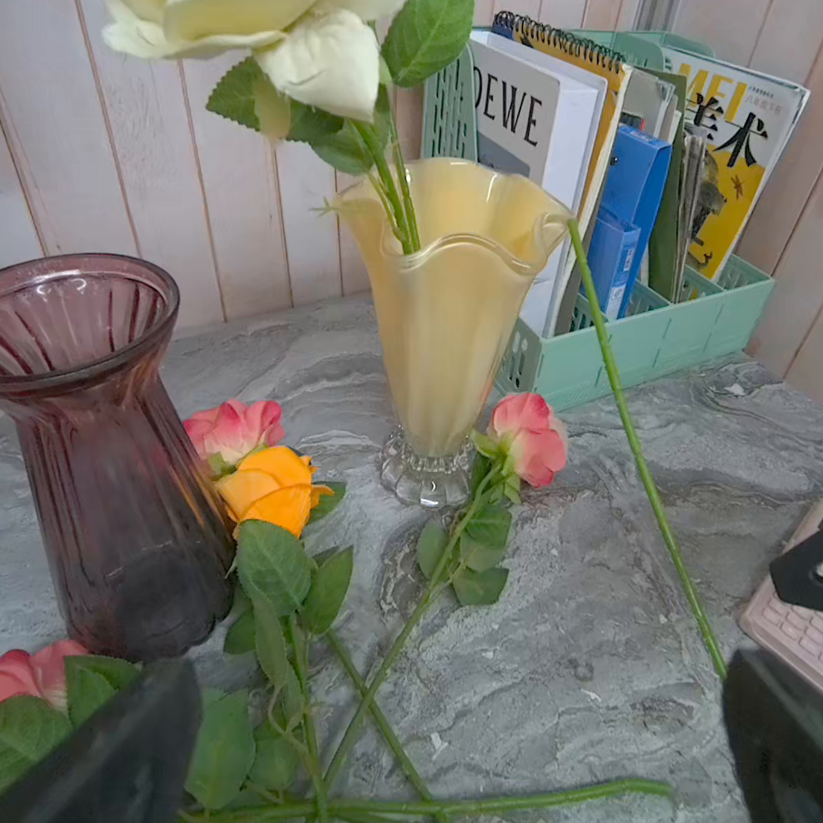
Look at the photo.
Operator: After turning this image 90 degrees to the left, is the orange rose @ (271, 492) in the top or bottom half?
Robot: bottom
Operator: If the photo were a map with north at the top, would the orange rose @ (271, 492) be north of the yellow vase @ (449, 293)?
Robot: no
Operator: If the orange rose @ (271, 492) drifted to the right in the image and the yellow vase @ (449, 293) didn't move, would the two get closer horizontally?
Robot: yes
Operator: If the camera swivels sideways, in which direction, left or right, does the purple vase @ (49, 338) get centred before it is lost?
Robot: left
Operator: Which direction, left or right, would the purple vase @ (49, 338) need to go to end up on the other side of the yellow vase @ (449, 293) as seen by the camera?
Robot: right
